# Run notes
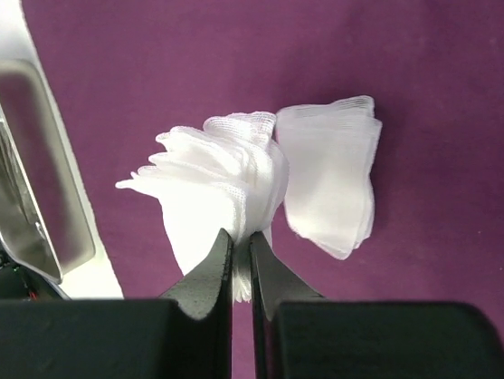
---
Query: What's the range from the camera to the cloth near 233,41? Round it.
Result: Roughly 19 cm
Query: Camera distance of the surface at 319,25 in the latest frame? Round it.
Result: Roughly 16 cm
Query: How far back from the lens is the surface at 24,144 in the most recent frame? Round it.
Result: Roughly 32 cm
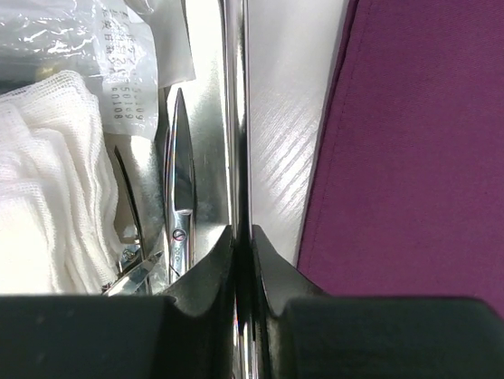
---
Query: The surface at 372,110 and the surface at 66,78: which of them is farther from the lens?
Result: The surface at 372,110
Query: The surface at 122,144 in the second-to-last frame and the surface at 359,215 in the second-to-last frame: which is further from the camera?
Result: The surface at 122,144 in the second-to-last frame
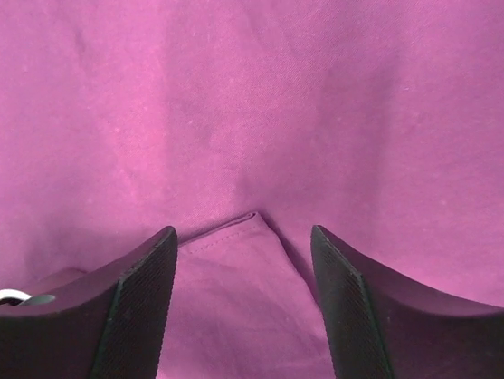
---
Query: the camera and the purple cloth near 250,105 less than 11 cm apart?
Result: No
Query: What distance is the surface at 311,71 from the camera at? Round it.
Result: Roughly 17 cm
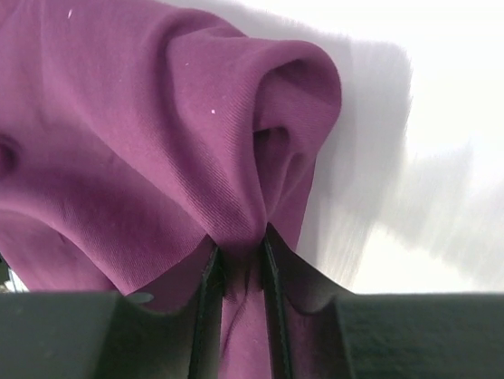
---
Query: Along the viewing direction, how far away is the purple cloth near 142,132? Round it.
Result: Roughly 14 cm
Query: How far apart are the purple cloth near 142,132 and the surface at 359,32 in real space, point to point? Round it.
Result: Roughly 9 cm
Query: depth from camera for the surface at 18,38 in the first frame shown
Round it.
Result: Roughly 32 cm
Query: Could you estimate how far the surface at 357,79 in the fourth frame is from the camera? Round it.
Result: Roughly 13 cm
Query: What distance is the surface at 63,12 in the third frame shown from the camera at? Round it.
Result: Roughly 19 cm
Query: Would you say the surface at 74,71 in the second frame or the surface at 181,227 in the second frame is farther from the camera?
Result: The surface at 181,227 in the second frame
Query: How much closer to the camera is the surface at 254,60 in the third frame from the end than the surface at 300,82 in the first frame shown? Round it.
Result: 4 cm
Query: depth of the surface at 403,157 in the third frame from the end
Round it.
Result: Roughly 15 cm
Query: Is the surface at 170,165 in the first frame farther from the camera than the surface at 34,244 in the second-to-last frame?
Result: No
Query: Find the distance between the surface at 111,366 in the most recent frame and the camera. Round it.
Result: Roughly 3 cm
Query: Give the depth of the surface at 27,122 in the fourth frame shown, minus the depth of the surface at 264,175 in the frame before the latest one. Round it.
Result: 4 cm
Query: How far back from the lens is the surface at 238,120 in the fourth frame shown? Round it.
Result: Roughly 12 cm
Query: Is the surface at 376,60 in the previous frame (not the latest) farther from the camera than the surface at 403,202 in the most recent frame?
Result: Yes
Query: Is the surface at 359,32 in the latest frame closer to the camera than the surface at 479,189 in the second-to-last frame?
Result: Yes
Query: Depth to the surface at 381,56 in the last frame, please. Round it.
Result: Roughly 12 cm
